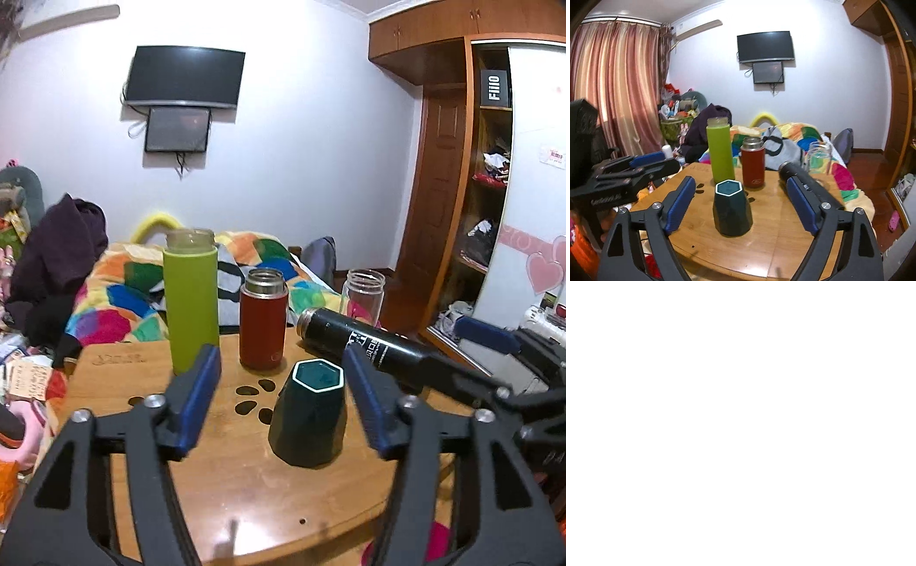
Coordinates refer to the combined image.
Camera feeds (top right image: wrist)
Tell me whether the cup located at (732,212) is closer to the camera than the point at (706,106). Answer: Yes.
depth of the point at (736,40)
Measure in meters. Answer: 1.502 m.
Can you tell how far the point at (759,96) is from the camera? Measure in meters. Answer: 1.755 m.
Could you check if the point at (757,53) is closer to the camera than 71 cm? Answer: No.
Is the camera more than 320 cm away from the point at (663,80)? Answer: No.
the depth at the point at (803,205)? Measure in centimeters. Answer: 7.6 cm.
